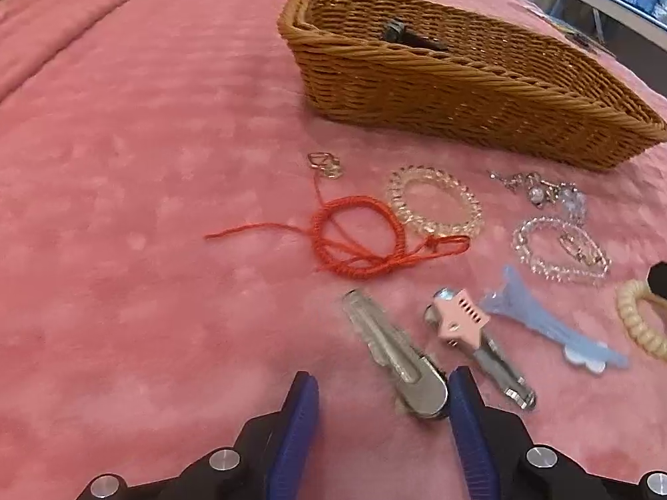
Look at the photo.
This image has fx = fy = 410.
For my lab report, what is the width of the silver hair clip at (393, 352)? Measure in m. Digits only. 0.014
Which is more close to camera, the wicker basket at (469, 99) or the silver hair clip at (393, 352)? silver hair clip
